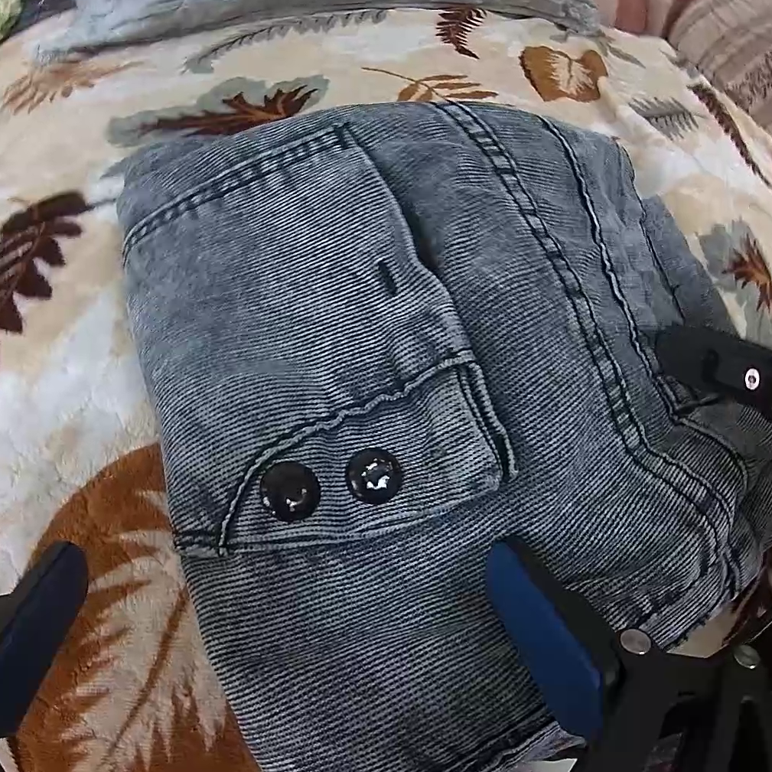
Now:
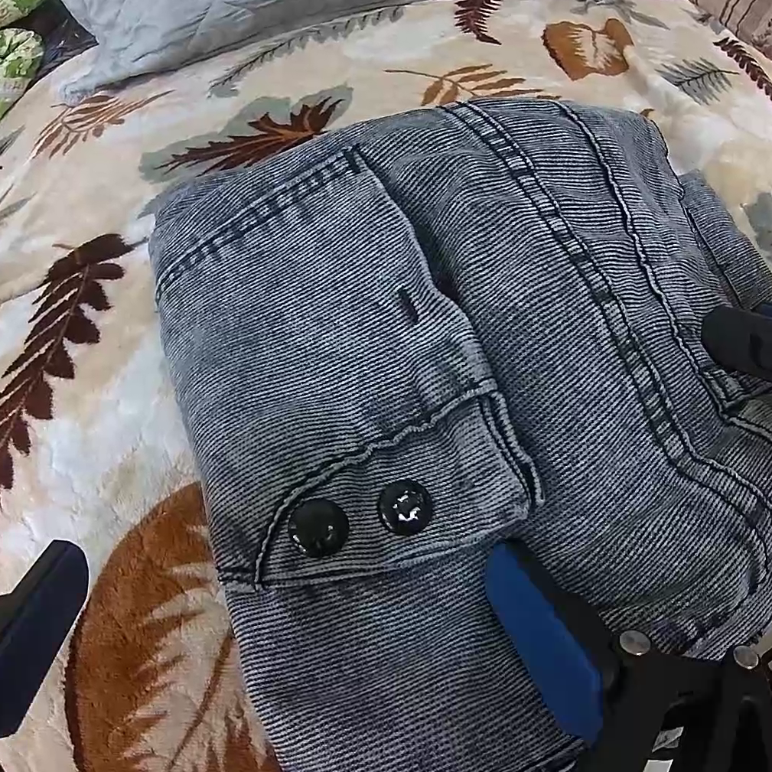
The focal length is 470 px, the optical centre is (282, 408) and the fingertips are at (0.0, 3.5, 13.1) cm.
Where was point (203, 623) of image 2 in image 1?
[150, 594]
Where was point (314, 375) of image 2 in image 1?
[289, 338]
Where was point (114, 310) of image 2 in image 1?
[69, 267]
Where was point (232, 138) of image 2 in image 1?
[204, 112]
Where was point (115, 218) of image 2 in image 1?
[76, 177]
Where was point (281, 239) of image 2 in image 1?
[262, 203]
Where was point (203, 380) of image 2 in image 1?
[172, 335]
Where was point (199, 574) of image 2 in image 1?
[147, 542]
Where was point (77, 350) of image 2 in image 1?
[27, 305]
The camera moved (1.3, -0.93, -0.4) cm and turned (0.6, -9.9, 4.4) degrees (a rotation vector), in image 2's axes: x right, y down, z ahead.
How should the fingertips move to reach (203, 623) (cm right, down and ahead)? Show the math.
Match in image 1: (150, 594)
Lens distortion: large, but it mostly cancels out here
Corrected for the turn = (150, 594) rotated by (-0.6, 9.9, -4.4) degrees = (248, 600)
Shift in x = 248 - 203 = 45 px
Pixels from centre = 248 - 282 = -34 px
Depth = (focal length · move right - pixels from centre · move ahead) / shift = (470 · 1.3 - (-34) · (-0.4)) / 45 = (611 - 13.6) / 45 = 597.4 / 45 = 13.3 cm
Right of the camera ≈ -2.4 cm
Down from the camera ≈ 6.6 cm
From the fingertips = (right, down, depth) - fingertips = (-2.4, 6.6, 13.3) - (0.0, 3.5, 13.1) = (-2.4, 3.1, 0.2) cm
Between the fingers? no
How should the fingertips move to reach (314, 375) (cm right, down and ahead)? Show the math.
Match in image 1: (289, 338)
Lens distortion: small
Corrected for the turn = (289, 338) rotated by (-0.6, 9.9, -4.4) degrees = (366, 338)
Shift in x = 366 - 314 = 52 px
Pixels from centre = 366 - 282 = 84 px
Depth = (focal length · move right - pixels from centre · move ahead) / shift = (470 · 1.3 - 84 · (-0.4)) / 52 = (611 - (-33.6)) / 52 = 644.6 / 52 = 12.4 cm
Right of the camera = (x - centre x) · depth / focal length = (314 - 282) · 12.4 / 470 = 0.8 cm
Down from the camera = (y - centre y) · depth / focal length = (375 - 408) · 12.4 / 470 = -0.9 cm
From the fingertips = (right, down, depth) - fingertips = (0.8, -0.9, 12.4) - (0.0, 3.5, 13.1) = (0.8, -4.4, -0.7) cm
Between the fingers? no
